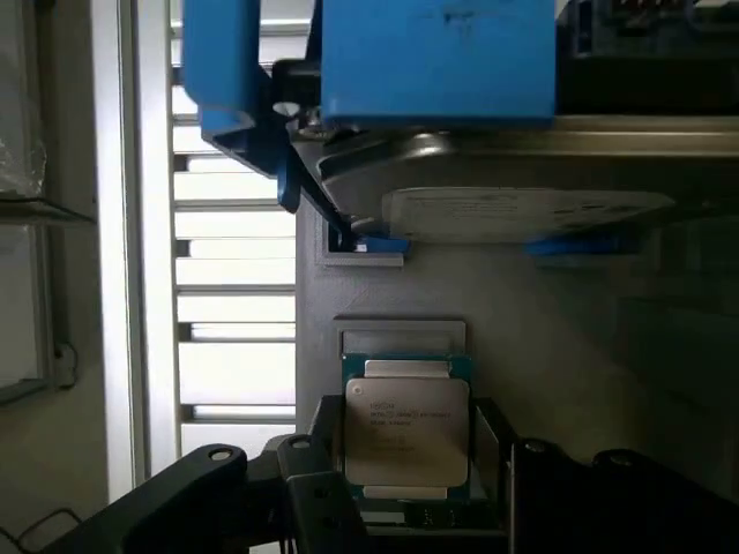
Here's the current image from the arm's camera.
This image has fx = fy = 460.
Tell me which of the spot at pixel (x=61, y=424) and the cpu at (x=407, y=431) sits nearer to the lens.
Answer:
the cpu at (x=407, y=431)
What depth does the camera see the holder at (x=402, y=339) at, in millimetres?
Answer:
approx. 195 mm
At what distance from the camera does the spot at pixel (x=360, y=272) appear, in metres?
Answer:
approx. 0.204 m
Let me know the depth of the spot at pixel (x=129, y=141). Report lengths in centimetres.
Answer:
approx. 21.5 cm
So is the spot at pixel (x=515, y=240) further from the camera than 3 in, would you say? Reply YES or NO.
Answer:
YES
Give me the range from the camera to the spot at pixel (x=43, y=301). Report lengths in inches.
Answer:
approx. 38.2 in
